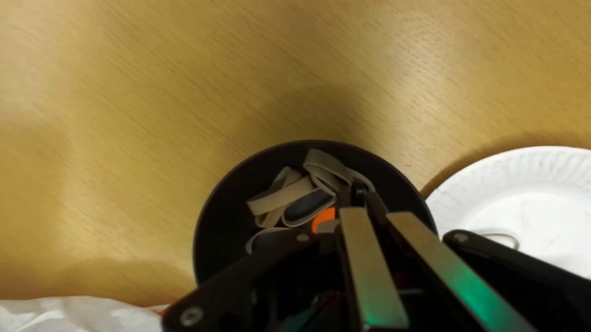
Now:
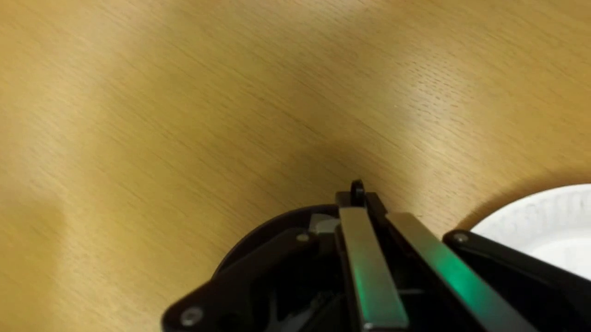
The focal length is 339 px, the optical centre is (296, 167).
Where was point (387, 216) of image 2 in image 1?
on the gripper
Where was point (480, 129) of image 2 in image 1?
[471, 89]
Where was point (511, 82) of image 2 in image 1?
[506, 47]
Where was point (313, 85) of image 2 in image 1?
[322, 32]
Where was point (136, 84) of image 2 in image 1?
[143, 14]
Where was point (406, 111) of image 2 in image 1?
[407, 67]
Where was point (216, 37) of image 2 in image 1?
out of view
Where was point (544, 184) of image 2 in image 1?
[518, 144]
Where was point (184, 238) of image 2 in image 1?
[189, 171]
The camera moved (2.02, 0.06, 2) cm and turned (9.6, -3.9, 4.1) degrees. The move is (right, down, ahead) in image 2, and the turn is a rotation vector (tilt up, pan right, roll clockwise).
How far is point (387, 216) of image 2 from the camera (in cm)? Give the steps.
In image 1: it moves with the camera, so can't triangulate
Depth ≈ 14.6 cm
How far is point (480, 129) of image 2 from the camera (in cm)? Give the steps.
In image 1: (471, 89)
Lens distortion: small
Corrected for the turn = (471, 89) rotated by (-9.6, 3.9, -4.1) degrees = (492, 132)
Shift in x = 492 − 480 = 12 px
Pixels from centre = 492 − 296 = 196 px
Depth = (focal length × move right − pixels from centre × move ahead) ÷ shift = (339 × 2.02 − 196 × 2) ÷ 12 = (684.78 − 392) ÷ 12 = 292.78 ÷ 12 = 24.4 cm
